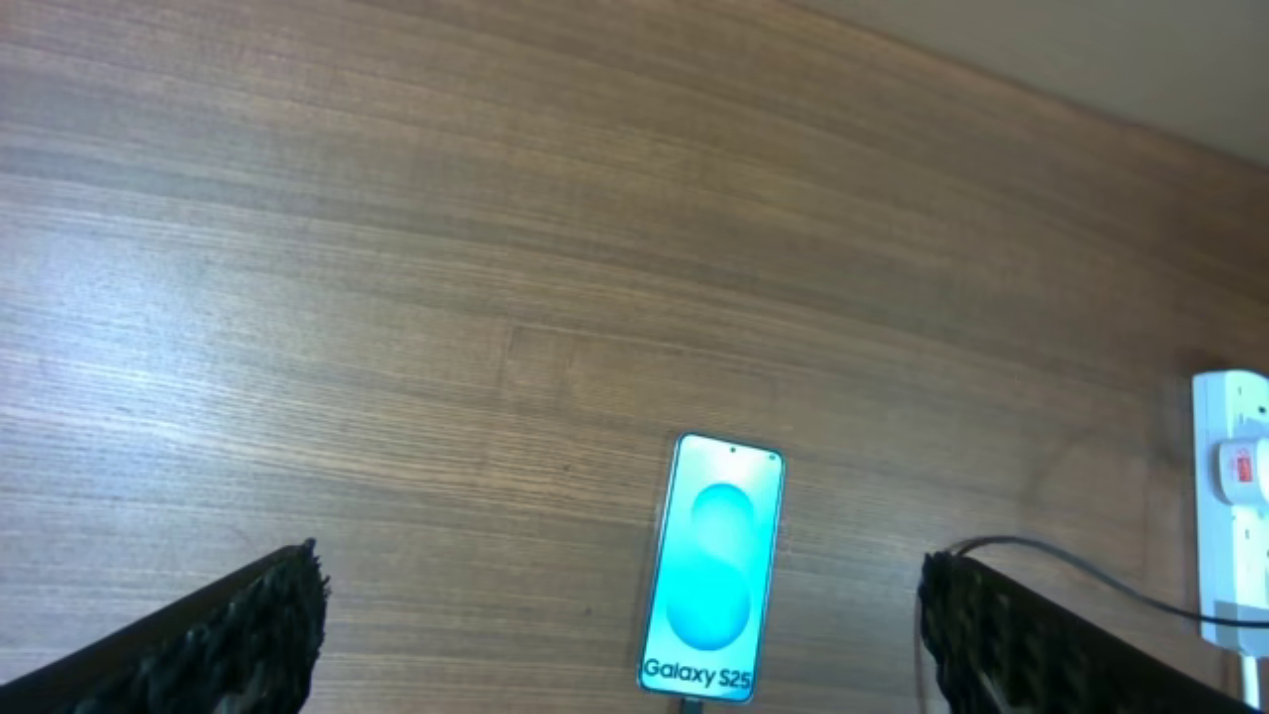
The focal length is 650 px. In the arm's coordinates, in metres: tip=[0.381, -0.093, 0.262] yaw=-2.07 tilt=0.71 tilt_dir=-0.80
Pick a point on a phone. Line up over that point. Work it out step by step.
Phone: at (720, 518)
Spot straight below the gripper: (508, 523)
Error right in the image ≈ 0.123 m
Error up in the image ≈ 0.004 m
Image right, in the arm's axes = (cos(yaw), sin(yaw)) = (cos(-2.07), sin(-2.07)) = (-0.479, -0.878)
Image up, in the arm's axes = (-sin(yaw), cos(yaw)) = (0.878, -0.479)
Move = error right · image right + error up · image up = 0.123 · (-0.479, -0.878) + 0.004 · (0.878, -0.479) = (-0.055, -0.110) m
Target = tip + move = (0.381, -0.093) + (-0.055, -0.110) = (0.326, -0.203) m
Length of the move = √((-0.055)² + (-0.110)²) = 0.123 m
Lined up already (within 0.02 m)? 0.123 ≥ 0.02, so no
